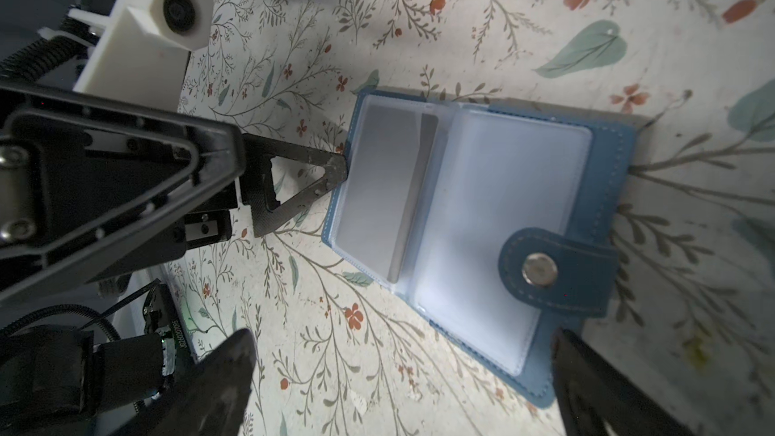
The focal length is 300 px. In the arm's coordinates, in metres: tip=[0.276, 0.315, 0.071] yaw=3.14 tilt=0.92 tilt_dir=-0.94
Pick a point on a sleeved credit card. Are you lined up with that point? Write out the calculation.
Sleeved credit card: pixel (381, 191)
Where the gripper would land, going straight down: (471, 318)
Offset right in the picture ≈ -0.050 m
Offset up in the picture ≈ 0.059 m
Picture right, in the arm's axes = (cos(yaw), sin(yaw)) = (cos(3.14), sin(3.14)) = (-1.000, 0.002)
Picture up, in the arm's axes = (-sin(yaw), cos(yaw)) = (-0.002, -1.000)
Move = offset right * picture right + offset up * picture up = -0.050 * (-1.000, 0.002) + 0.059 * (-0.002, -1.000) = (0.050, -0.059) m
New position = tip + move = (0.276, 0.315) + (0.050, -0.059) = (0.326, 0.256) m
Length of the move = sqrt(0.050^2 + (-0.059)^2) = 0.077 m
Lined up (within 0.02 m)? 0.077 >= 0.02, so no
